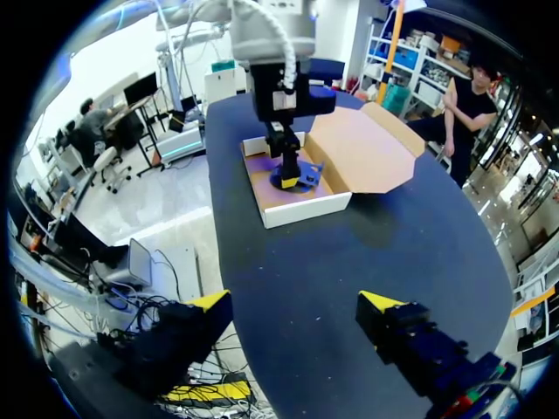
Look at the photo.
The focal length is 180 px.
What depth would a depth sensor at the camera report for point (243, 205)? Report lengths in centimetres. Digits only.
30.3
Tell me the distance from the viewpoint to point (309, 291). Report lengths in centimetres. Digits only.
23.2
In this image, which is closer: point (214, 125) or point (192, 108)?
point (214, 125)
Which has more distance from the camera: point (321, 250) or point (222, 202)?
point (222, 202)
Depth of point (211, 168) from the viewer? Report lengths in centimetres. Digits only.
35.6
How far is point (214, 125) from point (211, 168)? Report lengths in centimetres. Digits only.
22.4
What is the Euclidean distance between point (192, 108) and point (321, 250)? Report lengths in centimetres. Digits only.
208.1
